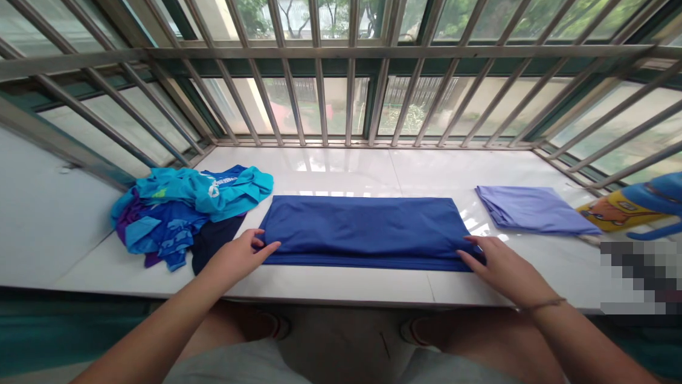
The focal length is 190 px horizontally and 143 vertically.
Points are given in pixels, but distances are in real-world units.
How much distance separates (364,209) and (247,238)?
30.7 cm

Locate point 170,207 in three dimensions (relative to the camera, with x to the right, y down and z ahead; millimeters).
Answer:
(-444, 53, 490)

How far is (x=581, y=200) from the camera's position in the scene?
0.65m

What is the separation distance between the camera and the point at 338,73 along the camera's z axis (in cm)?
58.3

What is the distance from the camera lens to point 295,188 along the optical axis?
1.17 meters

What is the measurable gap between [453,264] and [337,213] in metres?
0.31

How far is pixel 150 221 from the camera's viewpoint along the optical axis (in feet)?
1.54

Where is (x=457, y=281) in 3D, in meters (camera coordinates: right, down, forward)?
(0.252, 0.252, 0.437)

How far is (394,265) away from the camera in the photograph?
1.494ft

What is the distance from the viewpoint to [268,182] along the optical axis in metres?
0.63

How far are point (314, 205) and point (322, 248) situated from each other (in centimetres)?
16.2

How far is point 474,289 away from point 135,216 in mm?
830

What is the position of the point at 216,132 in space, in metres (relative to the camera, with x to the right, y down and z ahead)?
(-0.567, -0.360, 0.815)

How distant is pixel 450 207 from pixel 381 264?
0.30 m

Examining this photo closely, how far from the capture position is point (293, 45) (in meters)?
0.46

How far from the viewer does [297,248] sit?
0.47 meters

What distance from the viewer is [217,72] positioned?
0.54 m

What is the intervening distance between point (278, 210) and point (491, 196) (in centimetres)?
65.6
